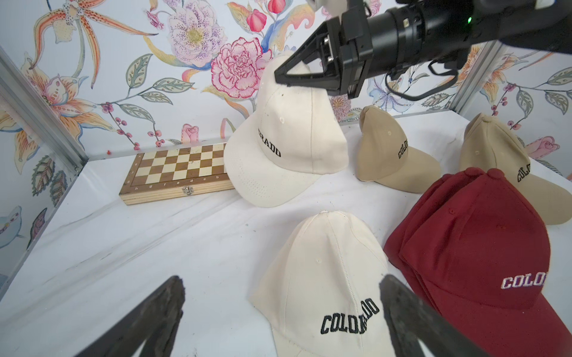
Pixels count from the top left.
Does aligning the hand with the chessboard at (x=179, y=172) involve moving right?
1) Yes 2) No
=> 2
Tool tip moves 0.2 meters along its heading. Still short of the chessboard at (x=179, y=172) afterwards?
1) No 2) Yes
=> 2
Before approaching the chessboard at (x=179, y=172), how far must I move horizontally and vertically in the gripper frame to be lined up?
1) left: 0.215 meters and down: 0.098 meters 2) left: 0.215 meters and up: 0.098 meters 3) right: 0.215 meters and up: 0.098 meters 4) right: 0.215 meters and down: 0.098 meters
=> 1
